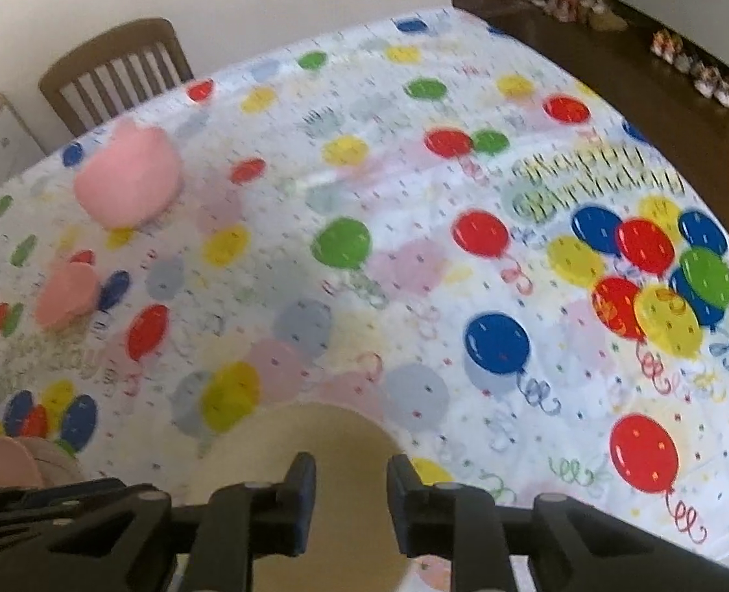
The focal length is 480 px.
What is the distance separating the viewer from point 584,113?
16.12 inches

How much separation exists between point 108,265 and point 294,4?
3.537 feet

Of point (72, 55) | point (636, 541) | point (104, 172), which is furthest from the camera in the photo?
point (72, 55)

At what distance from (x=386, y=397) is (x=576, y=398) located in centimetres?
11.3

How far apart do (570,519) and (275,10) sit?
1393mm

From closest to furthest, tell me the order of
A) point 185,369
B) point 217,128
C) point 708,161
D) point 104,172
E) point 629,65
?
point 185,369
point 104,172
point 217,128
point 708,161
point 629,65

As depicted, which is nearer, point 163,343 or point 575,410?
point 575,410

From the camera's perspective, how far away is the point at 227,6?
1102 millimetres

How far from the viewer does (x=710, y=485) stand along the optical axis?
8.06 inches

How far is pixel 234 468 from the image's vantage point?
172 mm

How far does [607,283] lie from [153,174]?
0.39 meters

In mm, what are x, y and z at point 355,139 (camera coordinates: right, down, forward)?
(-8, -150, 445)

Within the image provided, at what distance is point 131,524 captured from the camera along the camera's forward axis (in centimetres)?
7.0

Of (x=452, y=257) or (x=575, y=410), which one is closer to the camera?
(x=575, y=410)

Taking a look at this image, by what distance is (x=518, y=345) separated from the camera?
0.28 m

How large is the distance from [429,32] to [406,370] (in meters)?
0.49

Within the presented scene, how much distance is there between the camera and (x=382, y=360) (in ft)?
0.98

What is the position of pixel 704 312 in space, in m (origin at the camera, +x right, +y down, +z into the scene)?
(0.228, 0.004, 0.266)

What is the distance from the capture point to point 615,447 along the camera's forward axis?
0.766ft

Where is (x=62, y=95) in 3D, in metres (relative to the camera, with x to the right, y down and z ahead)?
(-0.832, -0.593, 1.082)

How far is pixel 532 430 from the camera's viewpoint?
0.25 meters

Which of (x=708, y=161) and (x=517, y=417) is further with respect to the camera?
(x=708, y=161)

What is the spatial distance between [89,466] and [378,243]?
0.892ft
